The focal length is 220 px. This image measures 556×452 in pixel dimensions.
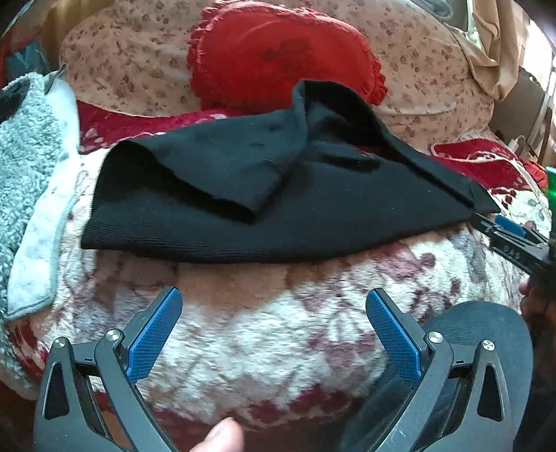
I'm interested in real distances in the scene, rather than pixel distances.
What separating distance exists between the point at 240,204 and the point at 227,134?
105 mm

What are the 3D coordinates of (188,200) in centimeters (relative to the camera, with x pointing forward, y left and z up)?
(15.9, 6.8, 2.0)

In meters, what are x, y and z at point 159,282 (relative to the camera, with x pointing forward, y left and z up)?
(0.135, 0.083, -0.039)

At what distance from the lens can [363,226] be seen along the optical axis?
179 millimetres

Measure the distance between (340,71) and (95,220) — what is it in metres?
0.47

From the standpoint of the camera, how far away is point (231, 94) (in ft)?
1.20

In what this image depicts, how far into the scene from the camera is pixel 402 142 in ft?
1.01

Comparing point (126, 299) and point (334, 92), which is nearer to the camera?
point (126, 299)

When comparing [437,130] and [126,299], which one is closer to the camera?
[126,299]

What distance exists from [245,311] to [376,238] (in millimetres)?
121

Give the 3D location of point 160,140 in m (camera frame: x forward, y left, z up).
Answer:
(0.158, 0.099, 0.072)

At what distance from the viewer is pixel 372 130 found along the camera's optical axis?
0.955 ft

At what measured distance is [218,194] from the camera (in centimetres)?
16.0

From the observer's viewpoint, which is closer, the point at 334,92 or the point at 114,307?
the point at 114,307

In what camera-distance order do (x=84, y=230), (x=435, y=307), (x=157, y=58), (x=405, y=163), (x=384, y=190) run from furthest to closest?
(x=157, y=58) → (x=405, y=163) → (x=384, y=190) → (x=435, y=307) → (x=84, y=230)

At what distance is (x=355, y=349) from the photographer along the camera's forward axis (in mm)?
136

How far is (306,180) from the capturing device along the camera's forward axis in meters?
0.20

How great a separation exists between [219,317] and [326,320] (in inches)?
2.88

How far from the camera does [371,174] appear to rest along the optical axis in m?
0.23

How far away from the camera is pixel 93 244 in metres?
0.11

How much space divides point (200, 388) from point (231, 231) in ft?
0.37

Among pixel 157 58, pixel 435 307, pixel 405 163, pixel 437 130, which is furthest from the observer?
pixel 437 130

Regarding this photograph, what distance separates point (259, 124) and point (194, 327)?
222 millimetres
